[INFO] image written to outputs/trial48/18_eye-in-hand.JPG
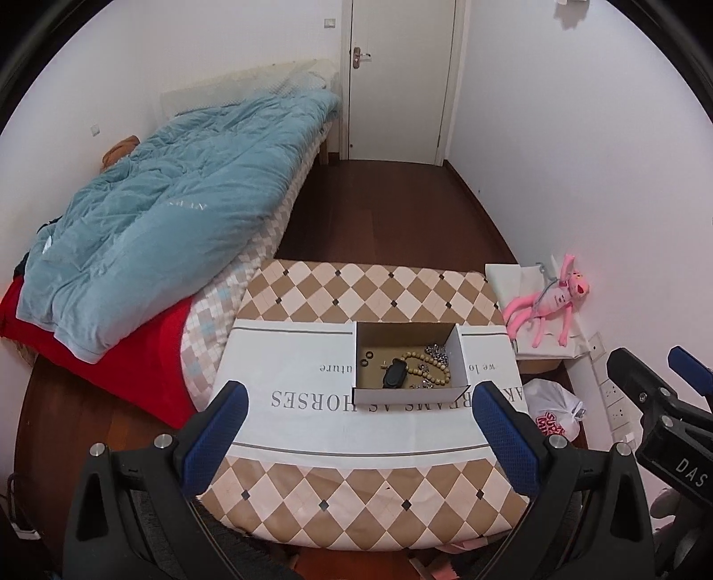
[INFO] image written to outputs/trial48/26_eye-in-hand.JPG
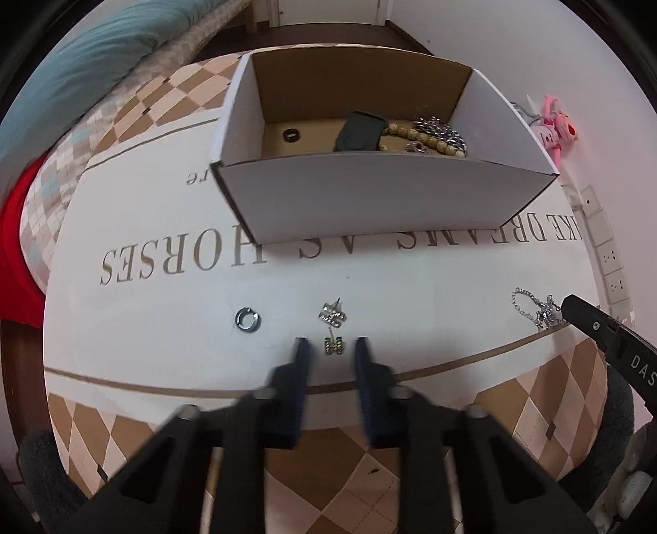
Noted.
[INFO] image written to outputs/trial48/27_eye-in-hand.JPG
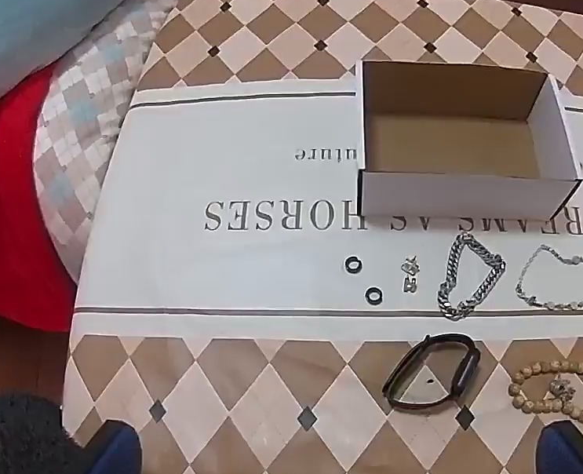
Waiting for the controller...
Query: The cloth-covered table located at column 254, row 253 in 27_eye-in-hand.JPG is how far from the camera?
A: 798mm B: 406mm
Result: B
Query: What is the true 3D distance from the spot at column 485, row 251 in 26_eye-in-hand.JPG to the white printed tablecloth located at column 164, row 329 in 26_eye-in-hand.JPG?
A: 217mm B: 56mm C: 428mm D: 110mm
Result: A
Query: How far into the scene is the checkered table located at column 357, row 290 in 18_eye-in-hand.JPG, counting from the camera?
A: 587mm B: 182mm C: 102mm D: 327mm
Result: A
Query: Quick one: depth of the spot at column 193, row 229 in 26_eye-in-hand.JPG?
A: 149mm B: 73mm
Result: A
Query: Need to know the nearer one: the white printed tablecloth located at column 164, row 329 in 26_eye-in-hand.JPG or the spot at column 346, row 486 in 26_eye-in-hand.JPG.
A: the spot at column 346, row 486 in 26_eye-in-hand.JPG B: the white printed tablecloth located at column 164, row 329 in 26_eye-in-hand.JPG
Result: A
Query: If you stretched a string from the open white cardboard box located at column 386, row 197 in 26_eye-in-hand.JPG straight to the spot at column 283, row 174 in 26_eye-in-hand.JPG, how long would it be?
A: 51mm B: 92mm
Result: A
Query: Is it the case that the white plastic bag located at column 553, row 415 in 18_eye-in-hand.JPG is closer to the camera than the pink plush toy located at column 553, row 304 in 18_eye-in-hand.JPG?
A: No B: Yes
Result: B
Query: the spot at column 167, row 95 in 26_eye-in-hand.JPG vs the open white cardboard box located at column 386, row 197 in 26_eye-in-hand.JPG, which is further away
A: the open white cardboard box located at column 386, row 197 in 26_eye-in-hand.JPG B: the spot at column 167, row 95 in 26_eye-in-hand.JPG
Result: B
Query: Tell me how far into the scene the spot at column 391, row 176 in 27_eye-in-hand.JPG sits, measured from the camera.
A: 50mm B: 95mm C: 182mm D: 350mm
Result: D
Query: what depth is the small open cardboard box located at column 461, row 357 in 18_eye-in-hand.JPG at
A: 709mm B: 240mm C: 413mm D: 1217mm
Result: C
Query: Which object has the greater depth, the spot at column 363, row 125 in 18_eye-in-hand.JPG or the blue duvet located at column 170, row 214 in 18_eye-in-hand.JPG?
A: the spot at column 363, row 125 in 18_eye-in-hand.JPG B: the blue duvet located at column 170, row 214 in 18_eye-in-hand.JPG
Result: A
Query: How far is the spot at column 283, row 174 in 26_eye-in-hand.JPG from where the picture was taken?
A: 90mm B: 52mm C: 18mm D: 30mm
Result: A
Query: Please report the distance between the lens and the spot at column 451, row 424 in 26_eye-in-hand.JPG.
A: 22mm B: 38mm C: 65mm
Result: C
